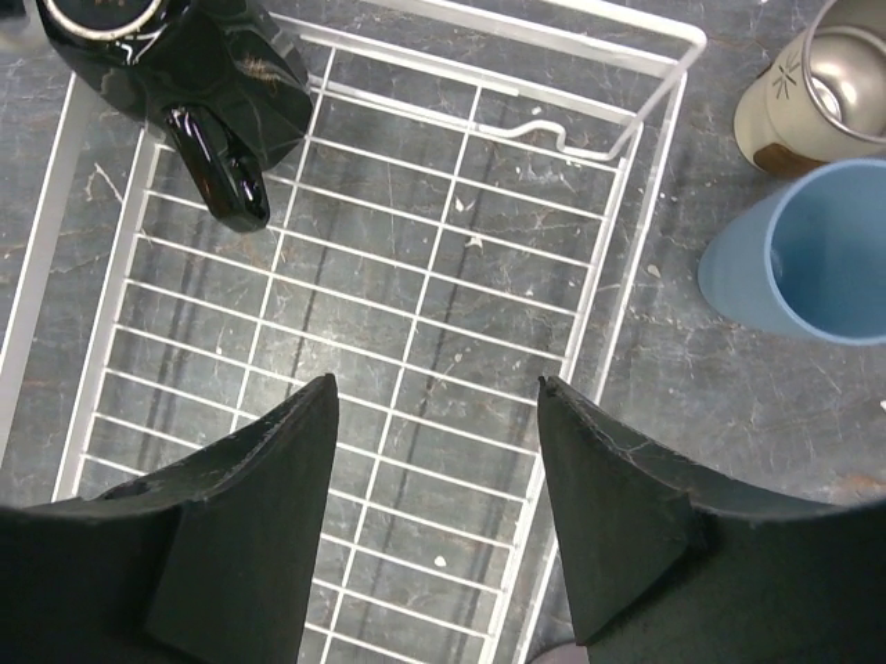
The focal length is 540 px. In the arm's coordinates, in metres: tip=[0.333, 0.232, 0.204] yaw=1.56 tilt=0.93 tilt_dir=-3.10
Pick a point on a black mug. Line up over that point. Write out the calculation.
Black mug: pixel (208, 69)
Going straight down, the gripper lands at: (459, 372)
Offset right in the picture ~ -0.094 m
Offset up in the picture ~ 0.125 m
Picture right, in the arm's axes = (cos(yaw), sin(yaw)) = (cos(1.56), sin(1.56)) = (0.011, 1.000)
Picture up, in the arm's axes = (-sin(yaw), cos(yaw)) = (-1.000, 0.011)
Move = offset right * picture right + offset up * picture up = -0.094 * (0.011, 1.000) + 0.125 * (-1.000, 0.011) = (-0.126, -0.093) m
Target = tip + move = (0.333, 0.232) + (-0.126, -0.093) = (0.207, 0.139) m
Distance to move = sqrt((-0.126)**2 + (-0.093)**2) = 0.157 m
Lined up already (within 0.02 m)? 0.157 >= 0.02, so no
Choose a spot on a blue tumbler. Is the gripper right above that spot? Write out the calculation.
Blue tumbler: pixel (795, 269)
Going straight down, the gripper lands at: (459, 372)
Offset right in the picture ~ 0.198 m
Offset up in the picture ~ 0.061 m
Picture right, in the arm's axes = (cos(yaw), sin(yaw)) = (cos(1.56), sin(1.56)) = (0.011, 1.000)
Picture up, in the arm's axes = (-sin(yaw), cos(yaw)) = (-1.000, 0.011)
Move = offset right * picture right + offset up * picture up = 0.198 * (0.011, 1.000) + 0.061 * (-1.000, 0.011) = (-0.059, 0.199) m
Target = tip + move = (0.333, 0.232) + (-0.059, 0.199) = (0.274, 0.431) m
Distance to move = sqrt((-0.059)**2 + 0.199**2) = 0.208 m
Lined up (within 0.02 m)? 0.208 >= 0.02, so no
